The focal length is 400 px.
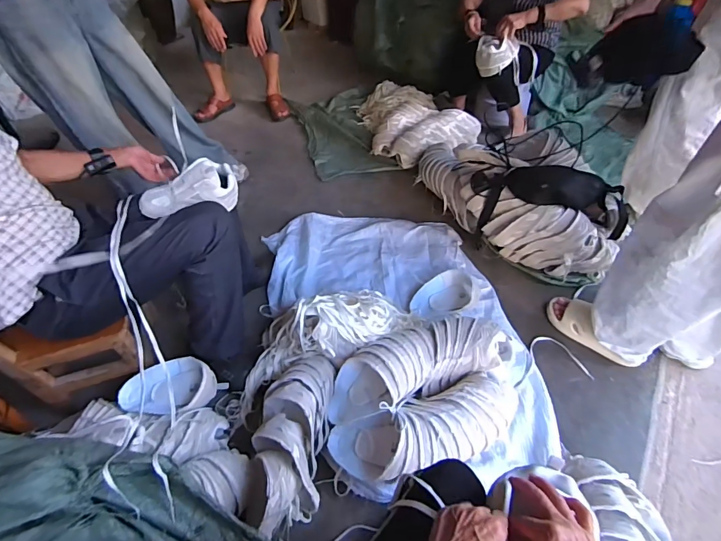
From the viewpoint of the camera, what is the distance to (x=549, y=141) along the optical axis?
136.2 cm

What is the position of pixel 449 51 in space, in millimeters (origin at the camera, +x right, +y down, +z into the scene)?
(482, -1186, 2185)

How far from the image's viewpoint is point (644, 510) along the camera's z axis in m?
0.83

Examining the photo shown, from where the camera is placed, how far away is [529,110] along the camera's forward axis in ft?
6.99

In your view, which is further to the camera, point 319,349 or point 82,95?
point 82,95

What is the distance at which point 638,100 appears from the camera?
1.89m

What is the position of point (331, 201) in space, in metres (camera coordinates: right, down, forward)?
(-0.136, -0.317, 1.867)

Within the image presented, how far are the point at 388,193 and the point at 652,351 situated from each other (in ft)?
3.77

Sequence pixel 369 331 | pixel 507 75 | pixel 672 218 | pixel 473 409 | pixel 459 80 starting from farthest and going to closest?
pixel 459 80
pixel 507 75
pixel 369 331
pixel 473 409
pixel 672 218

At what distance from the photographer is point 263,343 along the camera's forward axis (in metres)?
1.27

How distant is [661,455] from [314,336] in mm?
908

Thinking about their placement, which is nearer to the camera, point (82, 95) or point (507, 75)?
point (82, 95)

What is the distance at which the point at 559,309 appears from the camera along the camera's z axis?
1253 mm

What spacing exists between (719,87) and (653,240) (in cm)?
60.0

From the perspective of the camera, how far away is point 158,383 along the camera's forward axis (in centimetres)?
112.5

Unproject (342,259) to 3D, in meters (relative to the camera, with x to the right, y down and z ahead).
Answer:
(-0.069, -0.044, 1.559)

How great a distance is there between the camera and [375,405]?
1.02m

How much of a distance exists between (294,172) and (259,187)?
7.63 inches

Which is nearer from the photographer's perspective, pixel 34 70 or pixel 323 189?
pixel 34 70

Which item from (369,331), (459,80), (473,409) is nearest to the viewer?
(473,409)

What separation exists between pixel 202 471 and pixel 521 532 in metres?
0.74

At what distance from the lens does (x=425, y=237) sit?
1.55 m

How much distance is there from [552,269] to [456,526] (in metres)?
1.12
